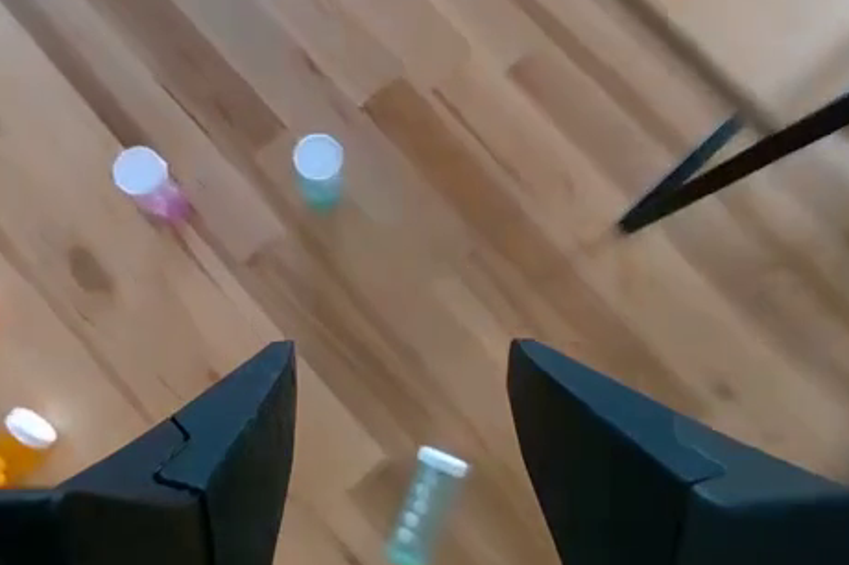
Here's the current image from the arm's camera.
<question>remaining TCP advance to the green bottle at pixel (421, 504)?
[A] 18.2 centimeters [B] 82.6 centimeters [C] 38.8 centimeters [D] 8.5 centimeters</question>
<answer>[A] 18.2 centimeters</answer>
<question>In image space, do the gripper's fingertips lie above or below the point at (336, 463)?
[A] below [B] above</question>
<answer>[B] above</answer>
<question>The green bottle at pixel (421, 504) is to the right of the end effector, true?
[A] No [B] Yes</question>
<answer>[B] Yes</answer>
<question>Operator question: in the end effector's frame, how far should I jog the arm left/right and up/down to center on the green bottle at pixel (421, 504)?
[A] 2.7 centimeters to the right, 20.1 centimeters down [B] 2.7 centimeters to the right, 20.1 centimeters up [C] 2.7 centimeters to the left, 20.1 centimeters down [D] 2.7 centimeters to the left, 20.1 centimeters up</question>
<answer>[A] 2.7 centimeters to the right, 20.1 centimeters down</answer>
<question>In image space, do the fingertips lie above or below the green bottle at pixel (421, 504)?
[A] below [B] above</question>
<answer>[B] above</answer>
